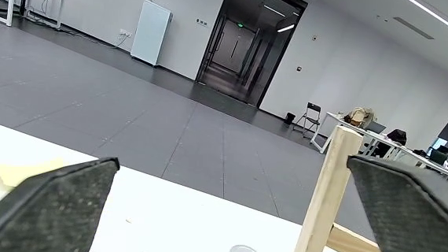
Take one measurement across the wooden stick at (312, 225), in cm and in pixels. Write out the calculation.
Physical span ~ 2.5 cm
Opposite edges: (303, 222), (329, 231)
Apparent span = sqrt((329 - 303)**2 + (231 - 222)**2) = 28 px
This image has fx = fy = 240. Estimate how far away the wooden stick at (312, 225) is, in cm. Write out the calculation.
Depth = focal length * physical span / apparent span = 240 * 2.5 / 28 = 21.4 cm
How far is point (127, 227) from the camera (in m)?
0.317
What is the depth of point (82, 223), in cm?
7.6
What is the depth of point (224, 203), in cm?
46.6
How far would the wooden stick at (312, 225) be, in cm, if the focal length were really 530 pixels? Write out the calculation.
Depth = focal length * physical span / apparent span = 530 * 2.5 / 28 = 47.3 cm
